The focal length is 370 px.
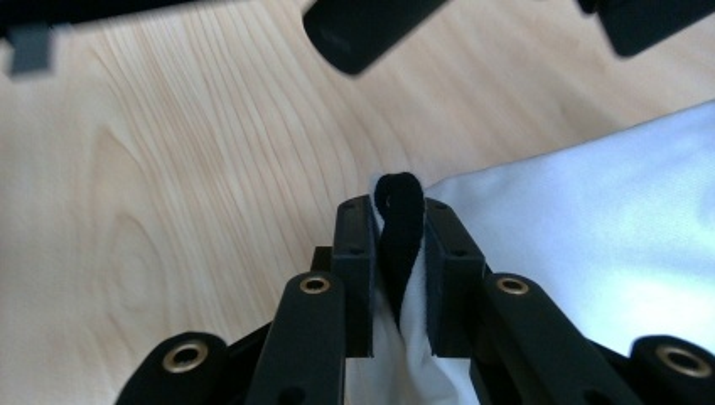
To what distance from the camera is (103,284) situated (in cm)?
14.2

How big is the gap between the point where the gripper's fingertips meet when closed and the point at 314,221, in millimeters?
55

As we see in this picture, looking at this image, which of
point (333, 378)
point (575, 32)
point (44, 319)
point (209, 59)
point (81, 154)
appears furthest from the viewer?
point (575, 32)

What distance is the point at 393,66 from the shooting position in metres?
0.22

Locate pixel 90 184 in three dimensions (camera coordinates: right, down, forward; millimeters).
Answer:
(-122, -8, 167)

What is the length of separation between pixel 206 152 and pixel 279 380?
0.506ft

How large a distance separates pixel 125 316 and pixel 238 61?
153 millimetres

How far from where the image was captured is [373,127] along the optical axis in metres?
0.19

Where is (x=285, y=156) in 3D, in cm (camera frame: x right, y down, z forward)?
(-3.5, -2.3, 18.0)

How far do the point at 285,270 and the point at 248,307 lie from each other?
0.02 meters

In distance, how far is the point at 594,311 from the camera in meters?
0.13

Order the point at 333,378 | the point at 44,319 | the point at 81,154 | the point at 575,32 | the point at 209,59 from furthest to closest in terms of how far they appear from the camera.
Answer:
the point at 575,32, the point at 209,59, the point at 81,154, the point at 44,319, the point at 333,378

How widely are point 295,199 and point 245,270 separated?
39mm

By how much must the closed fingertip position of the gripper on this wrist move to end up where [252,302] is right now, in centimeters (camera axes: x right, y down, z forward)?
(-4.9, 3.2, 2.8)

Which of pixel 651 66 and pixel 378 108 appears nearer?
pixel 378 108

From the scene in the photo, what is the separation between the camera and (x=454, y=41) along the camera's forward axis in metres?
0.24

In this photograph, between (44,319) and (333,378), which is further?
(44,319)

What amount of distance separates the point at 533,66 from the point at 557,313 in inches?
8.29

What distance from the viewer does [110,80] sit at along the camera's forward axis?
0.21 meters

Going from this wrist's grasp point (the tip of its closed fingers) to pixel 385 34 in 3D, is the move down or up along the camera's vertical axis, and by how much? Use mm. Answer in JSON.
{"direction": "up", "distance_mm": 50}

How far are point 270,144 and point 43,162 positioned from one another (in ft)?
0.35

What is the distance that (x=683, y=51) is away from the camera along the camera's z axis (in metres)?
0.24

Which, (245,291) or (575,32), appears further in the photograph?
(575,32)

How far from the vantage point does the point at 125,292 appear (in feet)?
0.46

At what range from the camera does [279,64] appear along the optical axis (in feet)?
0.72

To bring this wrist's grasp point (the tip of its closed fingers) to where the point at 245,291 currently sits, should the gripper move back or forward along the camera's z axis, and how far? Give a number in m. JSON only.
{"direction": "forward", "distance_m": 0.030}

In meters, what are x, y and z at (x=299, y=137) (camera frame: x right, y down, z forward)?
(-0.029, -0.033, 0.188)
